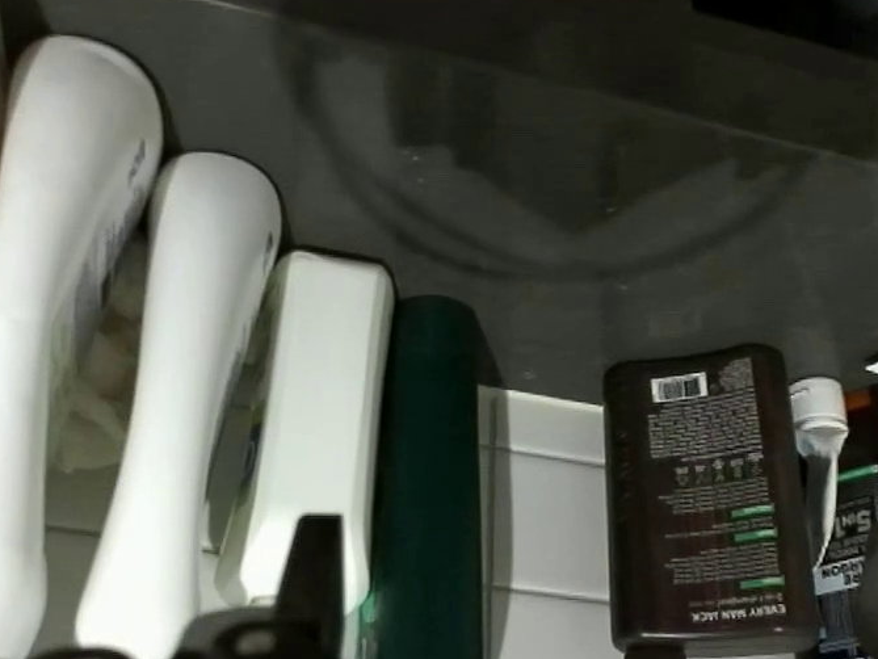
Give the depth of the dark brown bottle relative to the camera. Answer in cm. Format: JSON
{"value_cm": 41.9}
Measure longest side of the dark brown bottle. Answer in cm. Format: JSON
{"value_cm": 13.8}
Please work out how wide the dark brown bottle is. Answer in cm. Format: JSON
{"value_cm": 8.5}
